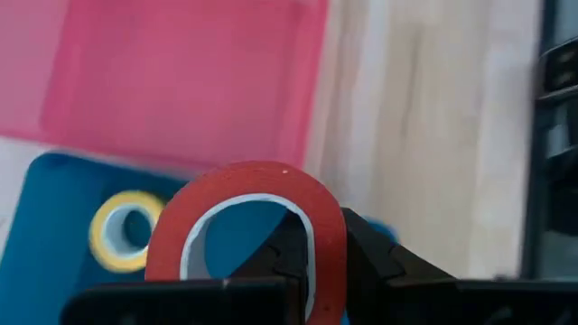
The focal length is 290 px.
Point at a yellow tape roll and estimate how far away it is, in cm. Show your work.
Position in the image: (121, 257)
Edge pixels: (109, 270), (134, 192)
Size in pixels = sqrt((134 - 109)^2 + (270 - 192)^2) = 82 px
Actual size ≈ 6.1 cm
Distance = focal length * actual size / size in pixels = 290 * 6.1 / 82 = 21.6 cm
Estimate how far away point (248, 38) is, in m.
0.278
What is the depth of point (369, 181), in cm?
26.4
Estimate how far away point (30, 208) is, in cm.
22.8
